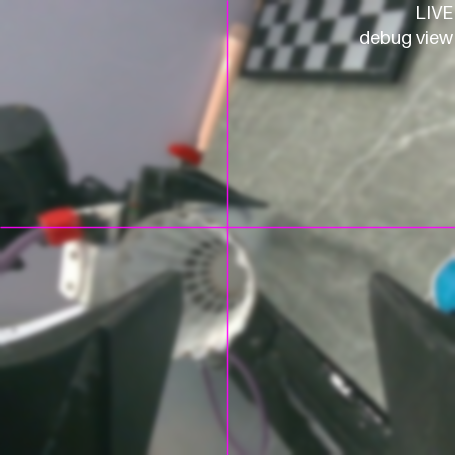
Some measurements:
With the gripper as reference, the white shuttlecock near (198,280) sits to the left.
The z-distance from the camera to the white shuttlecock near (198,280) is 20.0 cm.
